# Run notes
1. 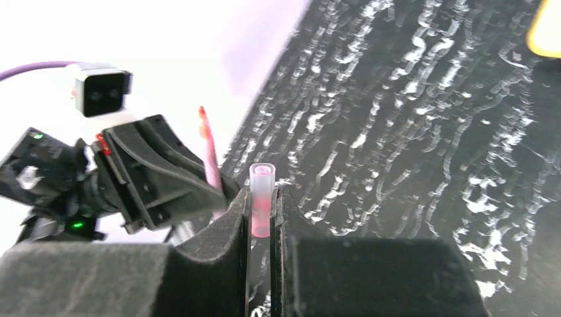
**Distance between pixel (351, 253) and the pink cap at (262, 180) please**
About 10.6cm

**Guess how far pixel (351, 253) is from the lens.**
About 3.3cm

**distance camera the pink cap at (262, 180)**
About 13.7cm

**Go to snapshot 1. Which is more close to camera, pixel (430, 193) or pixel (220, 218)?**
Pixel (220, 218)

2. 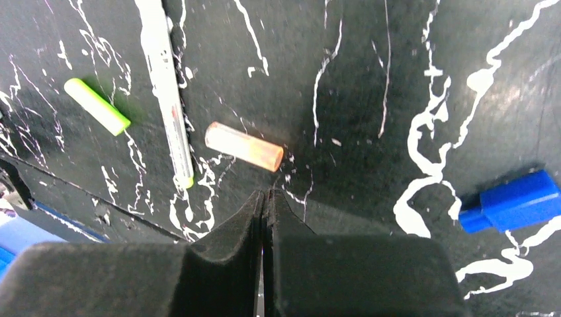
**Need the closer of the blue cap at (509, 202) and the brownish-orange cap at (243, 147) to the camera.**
The blue cap

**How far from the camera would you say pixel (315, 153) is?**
About 13.7cm

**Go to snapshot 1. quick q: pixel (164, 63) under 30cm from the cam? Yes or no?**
No

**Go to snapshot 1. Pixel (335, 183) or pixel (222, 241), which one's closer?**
Pixel (222, 241)

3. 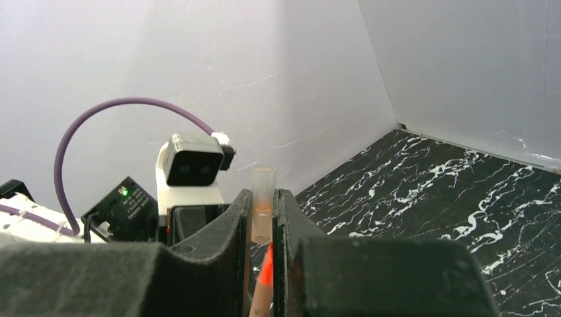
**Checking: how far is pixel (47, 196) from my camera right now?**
About 64.7cm

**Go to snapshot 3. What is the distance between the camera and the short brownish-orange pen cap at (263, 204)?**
About 14.5cm

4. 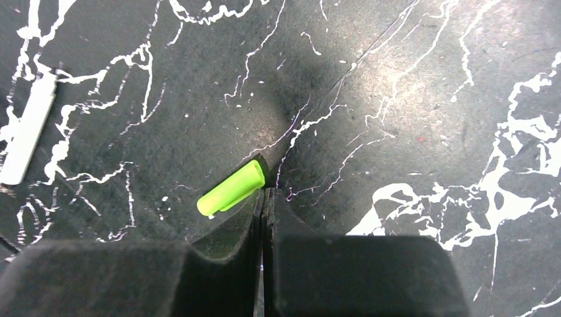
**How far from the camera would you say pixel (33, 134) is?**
About 16.6cm

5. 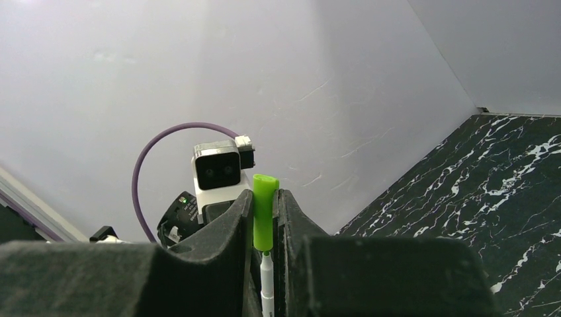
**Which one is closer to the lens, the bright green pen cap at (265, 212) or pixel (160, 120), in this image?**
The bright green pen cap at (265, 212)

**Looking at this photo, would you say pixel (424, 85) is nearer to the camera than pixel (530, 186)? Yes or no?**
No

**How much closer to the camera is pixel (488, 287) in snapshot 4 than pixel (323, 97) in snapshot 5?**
58.3cm

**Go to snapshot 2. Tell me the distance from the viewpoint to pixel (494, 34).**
About 8.7cm

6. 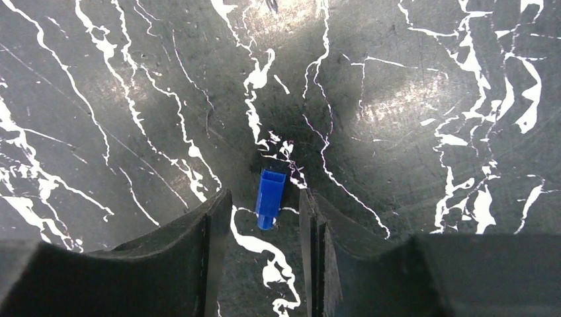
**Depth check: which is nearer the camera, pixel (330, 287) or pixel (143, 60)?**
Pixel (330, 287)

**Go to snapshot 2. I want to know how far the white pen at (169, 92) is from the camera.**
About 14.4cm

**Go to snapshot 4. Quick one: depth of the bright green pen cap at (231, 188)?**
About 15.1cm

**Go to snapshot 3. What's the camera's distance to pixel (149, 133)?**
About 68.1cm

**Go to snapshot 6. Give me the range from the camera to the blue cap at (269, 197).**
About 15.7cm

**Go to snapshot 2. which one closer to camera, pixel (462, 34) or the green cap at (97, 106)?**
Pixel (462, 34)

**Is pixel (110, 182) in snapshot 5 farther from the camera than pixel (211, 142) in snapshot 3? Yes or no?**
Yes

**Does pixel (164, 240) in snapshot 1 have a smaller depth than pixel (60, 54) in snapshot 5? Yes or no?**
No

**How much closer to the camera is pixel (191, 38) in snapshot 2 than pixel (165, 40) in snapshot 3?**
50.6cm

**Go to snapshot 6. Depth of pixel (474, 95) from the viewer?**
About 13.2cm

